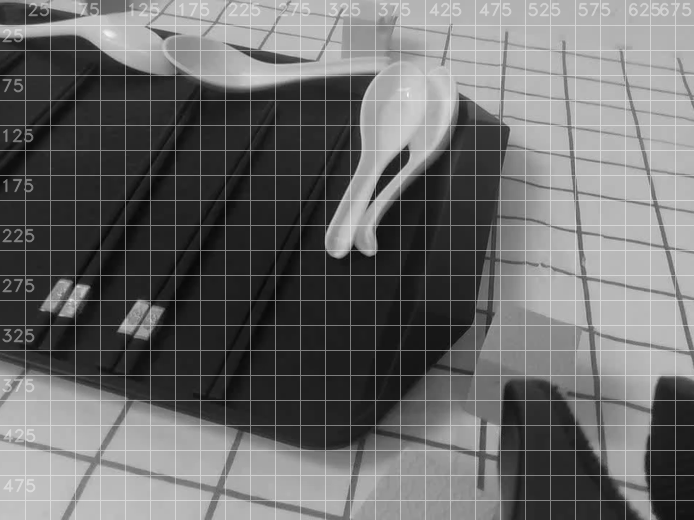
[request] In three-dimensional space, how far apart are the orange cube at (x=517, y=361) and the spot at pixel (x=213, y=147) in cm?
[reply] around 25.0 centimetres
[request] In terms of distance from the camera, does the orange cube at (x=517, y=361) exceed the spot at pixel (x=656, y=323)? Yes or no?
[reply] no
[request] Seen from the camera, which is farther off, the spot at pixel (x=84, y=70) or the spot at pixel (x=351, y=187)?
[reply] the spot at pixel (x=84, y=70)
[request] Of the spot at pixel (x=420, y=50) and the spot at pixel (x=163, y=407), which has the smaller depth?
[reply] the spot at pixel (x=163, y=407)
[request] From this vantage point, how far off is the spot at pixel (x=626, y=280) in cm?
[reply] around 36.1 centimetres
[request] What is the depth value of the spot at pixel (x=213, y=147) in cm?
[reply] around 42.5 centimetres
